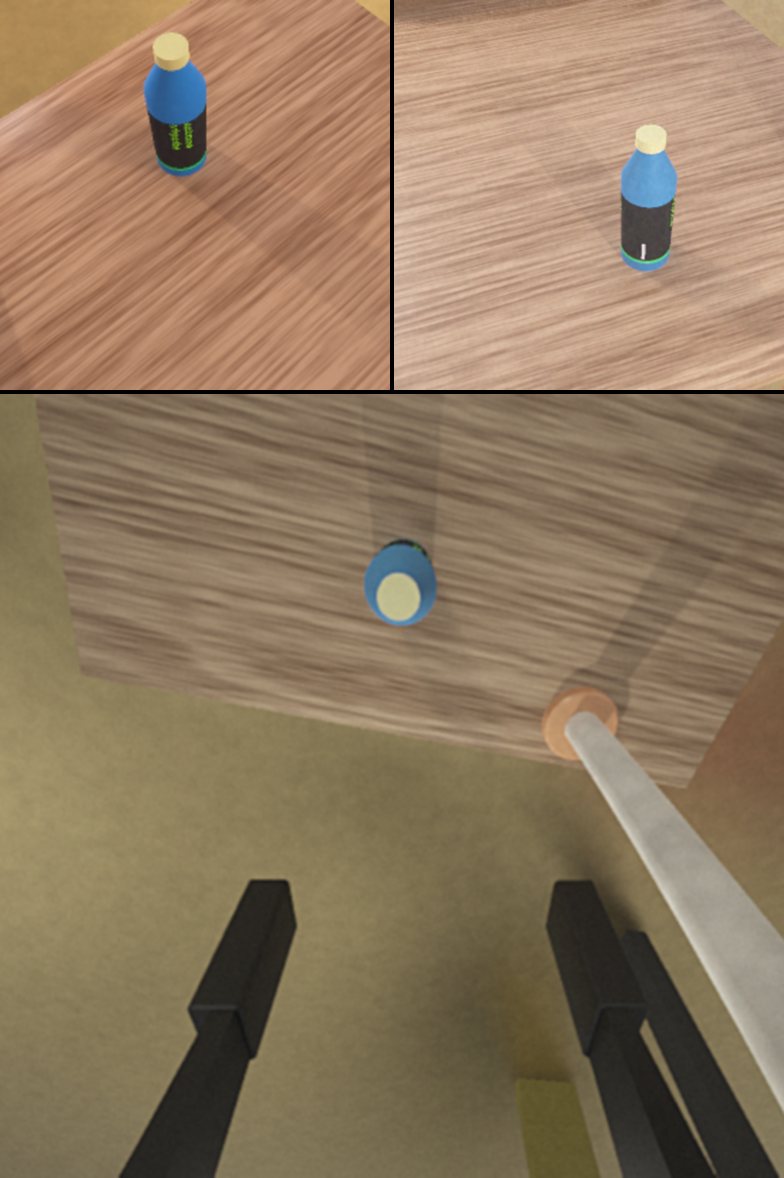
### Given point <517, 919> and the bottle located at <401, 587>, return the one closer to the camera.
The bottle located at <401, 587>.

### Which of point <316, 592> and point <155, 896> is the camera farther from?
Point <155, 896>.

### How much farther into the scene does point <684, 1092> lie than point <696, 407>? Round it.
1.0m.

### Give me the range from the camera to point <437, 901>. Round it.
1.8m.

